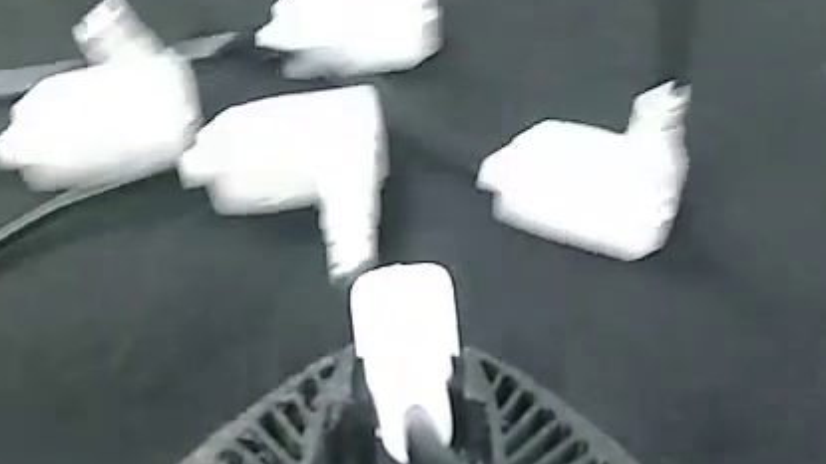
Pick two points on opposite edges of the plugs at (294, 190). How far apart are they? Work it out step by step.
Real size: about 5.3 cm
Edges: (211, 201), (383, 179)
Size in the image = sqrt((383 - 211)^2 + (201 - 179)^2) = 173 px
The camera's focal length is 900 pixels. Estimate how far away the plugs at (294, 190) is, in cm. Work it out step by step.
Distance from the camera = focal length * real size / size in the image = 900 * 5.3 / 173 = 27.6 cm
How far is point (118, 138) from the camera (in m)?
0.28
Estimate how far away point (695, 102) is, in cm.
30.5
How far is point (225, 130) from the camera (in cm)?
27.0
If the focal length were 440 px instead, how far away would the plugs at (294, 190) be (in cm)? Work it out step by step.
Distance from the camera = focal length * real size / size in the image = 440 * 5.3 / 173 = 13.5 cm
